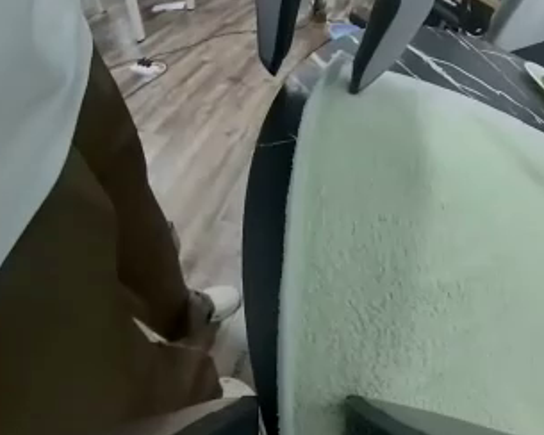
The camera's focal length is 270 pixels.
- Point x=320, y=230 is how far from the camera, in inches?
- 4.8 in
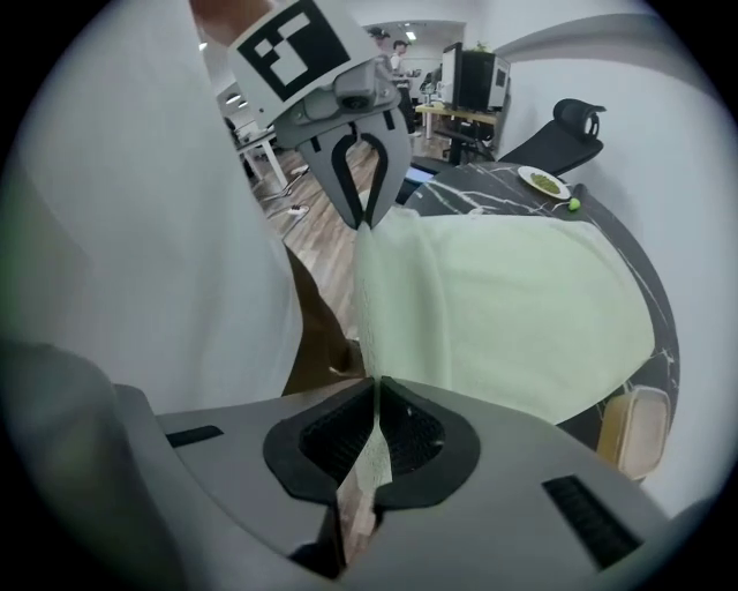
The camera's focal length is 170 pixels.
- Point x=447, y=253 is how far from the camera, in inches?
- 8.8 in
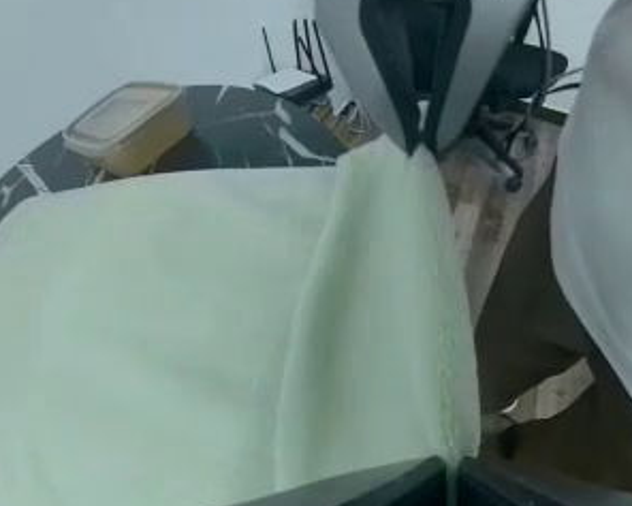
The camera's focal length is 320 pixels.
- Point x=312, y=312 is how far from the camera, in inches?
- 7.5 in
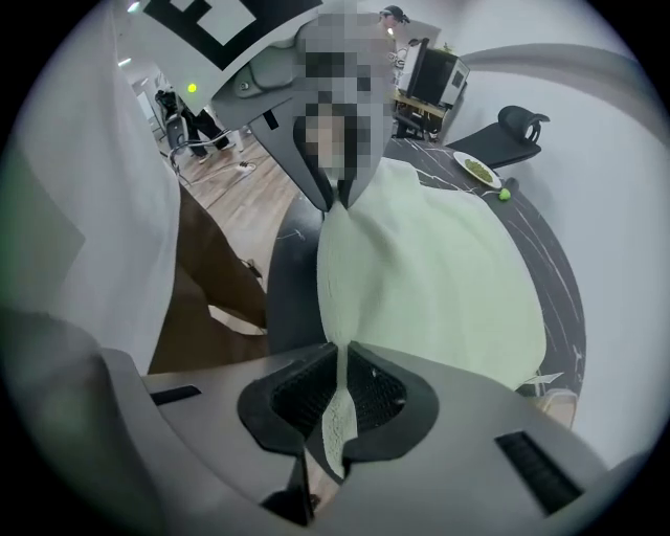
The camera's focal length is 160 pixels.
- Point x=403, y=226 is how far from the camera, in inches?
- 6.3 in
